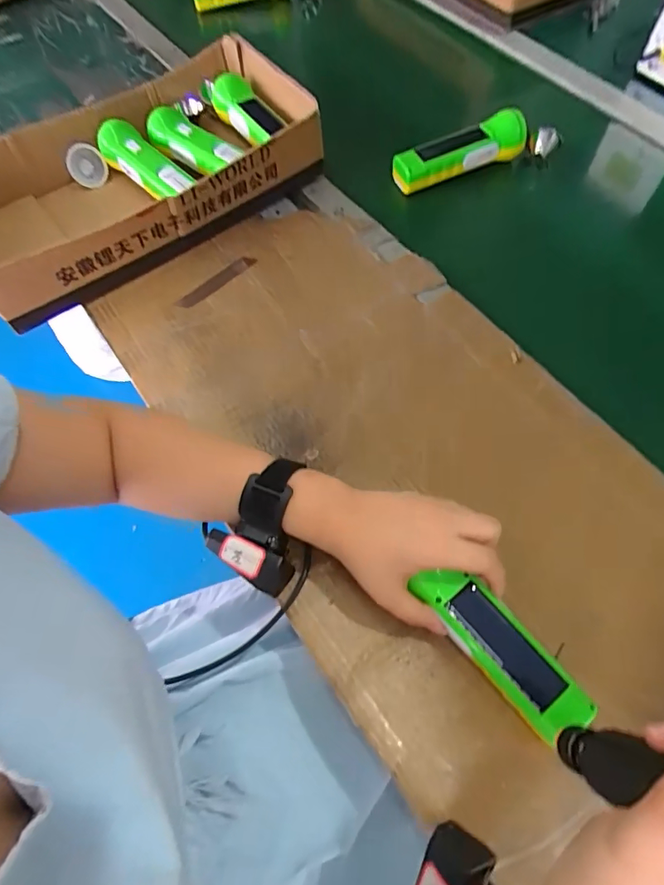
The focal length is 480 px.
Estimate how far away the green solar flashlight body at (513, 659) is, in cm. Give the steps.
Edge pixels: (430, 570), (575, 728)
Actual size ≈ 15.5 cm
Size in pixels = √((575 - 430)² + (728 - 570)²) = 214 px
Depth = focal length × actual size / size in pixels = 480 × 15.5 / 214 = 34.8 cm
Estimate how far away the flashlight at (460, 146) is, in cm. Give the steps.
Edge pixels: (394, 182), (527, 125)
Actual size ≈ 18.5 cm
Size in pixels = √((527 - 394)² + (182 - 125)²) = 145 px
Depth = focal length × actual size / size in pixels = 480 × 18.5 / 145 = 61.2 cm
